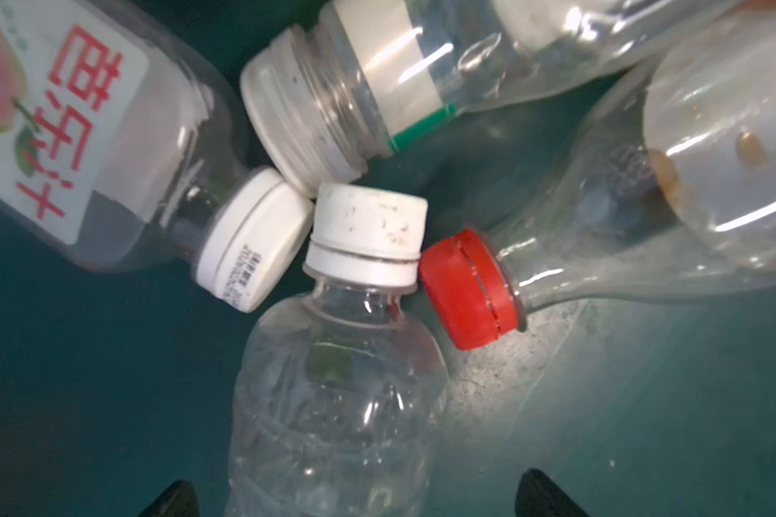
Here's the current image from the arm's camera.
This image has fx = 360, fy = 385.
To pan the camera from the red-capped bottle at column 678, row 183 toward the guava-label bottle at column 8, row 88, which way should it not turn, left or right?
Right

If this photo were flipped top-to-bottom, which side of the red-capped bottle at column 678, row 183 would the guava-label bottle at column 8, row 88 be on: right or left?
Left

